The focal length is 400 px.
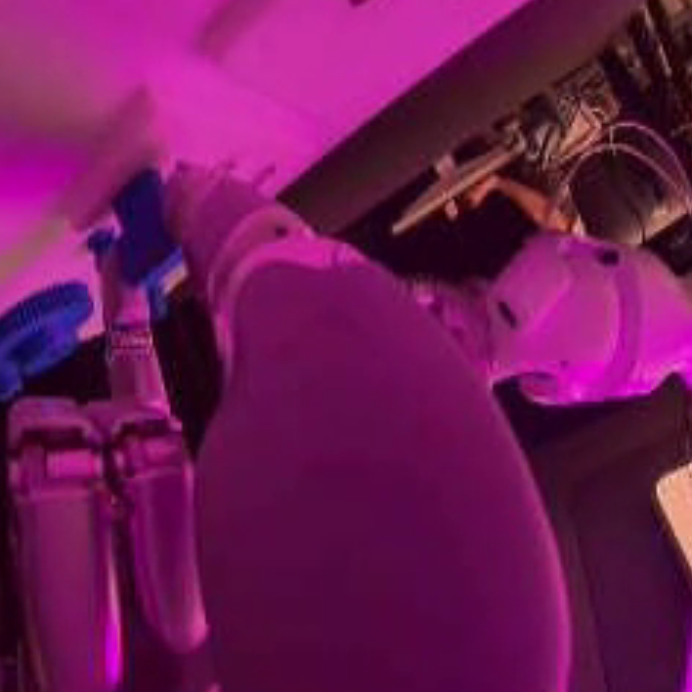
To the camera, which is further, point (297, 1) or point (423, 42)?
point (423, 42)

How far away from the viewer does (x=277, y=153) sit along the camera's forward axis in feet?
0.582

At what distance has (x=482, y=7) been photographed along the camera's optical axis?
0.158 m

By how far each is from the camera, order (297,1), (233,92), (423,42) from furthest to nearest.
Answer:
(423,42) > (233,92) > (297,1)

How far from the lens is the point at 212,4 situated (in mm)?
79

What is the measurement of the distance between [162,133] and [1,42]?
0.202 ft

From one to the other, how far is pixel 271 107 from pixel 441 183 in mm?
1569

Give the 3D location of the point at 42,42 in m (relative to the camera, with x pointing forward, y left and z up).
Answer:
(0.054, 0.055, 0.050)

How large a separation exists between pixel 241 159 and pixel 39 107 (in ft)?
0.311

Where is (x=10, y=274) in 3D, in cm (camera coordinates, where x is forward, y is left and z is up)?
(11.1, 12.3, 2.3)

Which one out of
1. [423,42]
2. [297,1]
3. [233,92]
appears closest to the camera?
[297,1]

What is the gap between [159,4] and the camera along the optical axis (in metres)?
0.068

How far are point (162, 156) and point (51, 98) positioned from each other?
0.167 feet

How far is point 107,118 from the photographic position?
8.6cm

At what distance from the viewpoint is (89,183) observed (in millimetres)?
103

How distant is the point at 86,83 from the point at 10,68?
2.1 cm

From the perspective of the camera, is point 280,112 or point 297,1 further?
point 280,112

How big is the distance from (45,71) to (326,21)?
7.9cm

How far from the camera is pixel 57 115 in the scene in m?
0.072

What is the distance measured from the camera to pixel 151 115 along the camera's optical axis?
98 mm

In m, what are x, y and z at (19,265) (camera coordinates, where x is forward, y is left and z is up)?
(0.111, 0.118, 0.026)

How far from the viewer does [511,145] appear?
1449 millimetres

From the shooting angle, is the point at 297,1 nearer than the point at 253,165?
Yes
